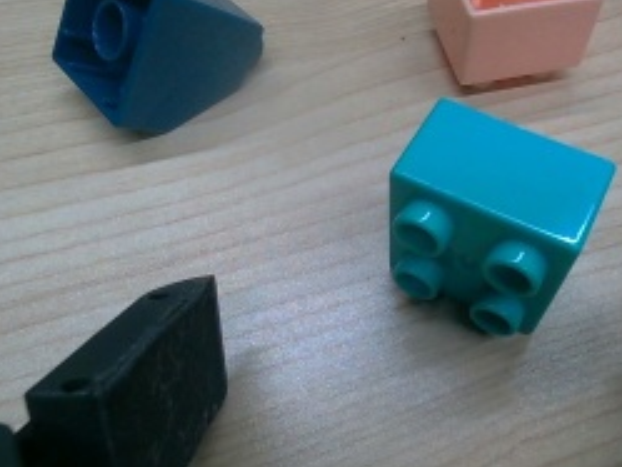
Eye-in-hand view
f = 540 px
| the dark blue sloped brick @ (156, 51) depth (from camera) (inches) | 5 |
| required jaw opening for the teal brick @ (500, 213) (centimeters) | 3 |
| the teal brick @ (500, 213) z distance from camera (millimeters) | 83 |
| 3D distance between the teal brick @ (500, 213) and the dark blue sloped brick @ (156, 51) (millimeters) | 84 |
